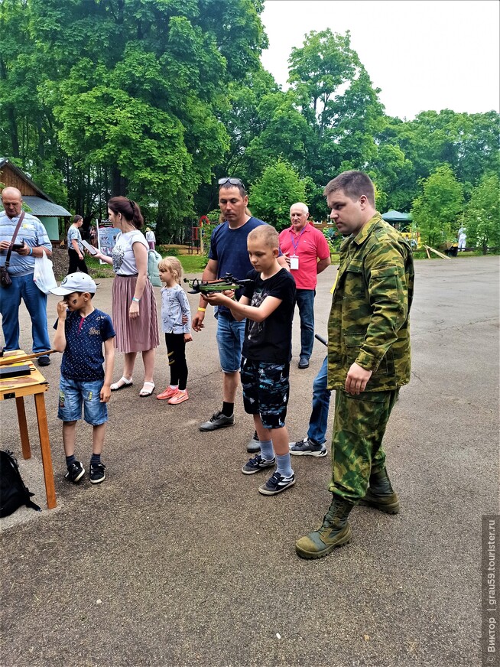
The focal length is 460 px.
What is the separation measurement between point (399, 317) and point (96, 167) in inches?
1315

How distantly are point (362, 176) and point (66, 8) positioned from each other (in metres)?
21.1

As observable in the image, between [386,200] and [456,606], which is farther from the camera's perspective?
[386,200]

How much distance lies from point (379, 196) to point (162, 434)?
106 ft

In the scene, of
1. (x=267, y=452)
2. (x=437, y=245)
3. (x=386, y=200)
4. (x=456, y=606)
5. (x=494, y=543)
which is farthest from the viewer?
(x=386, y=200)

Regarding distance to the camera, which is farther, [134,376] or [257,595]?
[134,376]

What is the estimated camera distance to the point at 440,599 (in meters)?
2.29

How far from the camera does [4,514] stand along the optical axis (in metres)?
2.86

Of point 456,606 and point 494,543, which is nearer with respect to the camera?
point 456,606

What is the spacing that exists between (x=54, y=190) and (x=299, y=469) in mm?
32717

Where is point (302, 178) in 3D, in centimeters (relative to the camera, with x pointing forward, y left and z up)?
(3253, -370, 1094)

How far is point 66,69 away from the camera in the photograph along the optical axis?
19500 mm

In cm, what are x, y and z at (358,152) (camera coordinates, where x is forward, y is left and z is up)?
(3347, -792, 1315)

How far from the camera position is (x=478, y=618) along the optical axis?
2.18 meters

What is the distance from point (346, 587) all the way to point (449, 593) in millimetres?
517

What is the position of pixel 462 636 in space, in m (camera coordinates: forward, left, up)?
(2.09, -0.97, -1.37)

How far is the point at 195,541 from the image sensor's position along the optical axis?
106 inches

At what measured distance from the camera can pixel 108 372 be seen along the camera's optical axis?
3168 millimetres

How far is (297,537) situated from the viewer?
2744 mm

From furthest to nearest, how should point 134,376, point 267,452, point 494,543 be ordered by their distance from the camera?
point 134,376 → point 267,452 → point 494,543

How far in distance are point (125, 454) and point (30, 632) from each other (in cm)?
166

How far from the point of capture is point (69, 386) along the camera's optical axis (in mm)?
3205

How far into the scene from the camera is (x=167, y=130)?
1892cm
